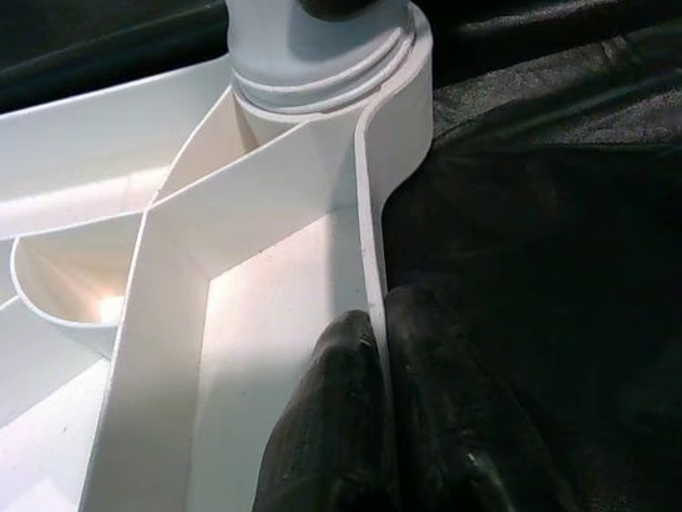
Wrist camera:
- Quick one: depth of the spot at pixel (580, 274)?
- ~12.5 cm
- Quick one: depth of the spot at pixel (676, 76)?
- ~14.2 cm
- Quick one: depth of the spot at pixel (4, 438)?
- ~14.9 cm
- Quick one: depth of the spot at pixel (653, 392)?
- ~10.1 cm
- Quick one: depth of the spot at pixel (101, 486)?
- ~9.4 cm
- Quick one: depth of the spot at pixel (183, 61)?
- ~16.7 cm
- Guess how far the spot at pixel (413, 458) is from the lens.
- ~6.3 cm
